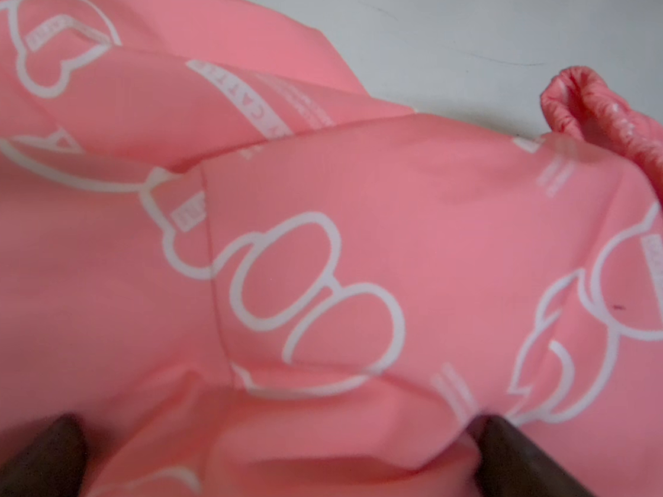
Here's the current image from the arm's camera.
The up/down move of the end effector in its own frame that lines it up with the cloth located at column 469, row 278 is 34 mm up.
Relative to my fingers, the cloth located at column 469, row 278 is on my right.
